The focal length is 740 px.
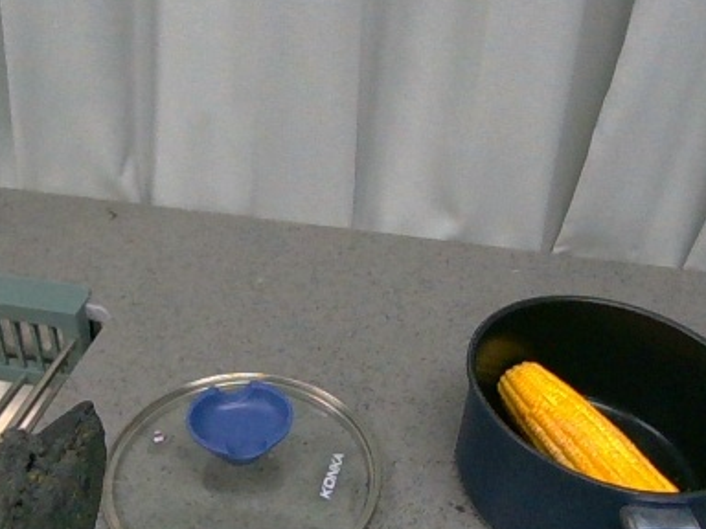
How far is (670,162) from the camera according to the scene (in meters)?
0.661

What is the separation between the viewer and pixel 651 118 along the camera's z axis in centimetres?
62.5

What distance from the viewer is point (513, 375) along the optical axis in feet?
1.562

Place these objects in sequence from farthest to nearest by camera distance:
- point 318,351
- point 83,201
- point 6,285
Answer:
1. point 83,201
2. point 6,285
3. point 318,351

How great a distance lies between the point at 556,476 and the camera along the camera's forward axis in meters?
0.366

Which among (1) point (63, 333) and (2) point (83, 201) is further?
(2) point (83, 201)

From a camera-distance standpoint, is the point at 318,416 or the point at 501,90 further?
the point at 501,90

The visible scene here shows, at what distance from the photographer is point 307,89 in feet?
2.159

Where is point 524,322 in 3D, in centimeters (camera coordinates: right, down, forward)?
(11.3, 3.8, 48.4)

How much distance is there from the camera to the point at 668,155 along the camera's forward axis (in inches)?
25.80

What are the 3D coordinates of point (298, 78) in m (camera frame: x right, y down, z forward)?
(-0.048, -0.164, 0.654)

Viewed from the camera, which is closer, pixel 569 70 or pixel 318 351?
pixel 318 351

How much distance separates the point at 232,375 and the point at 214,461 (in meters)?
0.083

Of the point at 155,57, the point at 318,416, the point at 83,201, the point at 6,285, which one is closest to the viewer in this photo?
the point at 318,416

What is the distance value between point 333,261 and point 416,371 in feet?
0.542

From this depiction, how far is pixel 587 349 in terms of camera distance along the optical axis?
503 mm

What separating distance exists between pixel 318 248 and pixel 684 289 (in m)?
0.341

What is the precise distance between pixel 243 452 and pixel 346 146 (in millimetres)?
357

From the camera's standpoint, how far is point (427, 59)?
0.645m

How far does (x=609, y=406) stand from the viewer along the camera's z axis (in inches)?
20.15

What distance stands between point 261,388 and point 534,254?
0.366m

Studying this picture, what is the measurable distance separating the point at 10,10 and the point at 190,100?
17.1 centimetres

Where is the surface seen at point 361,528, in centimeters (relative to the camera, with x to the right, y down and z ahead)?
(0.5, 15.2, 41.6)
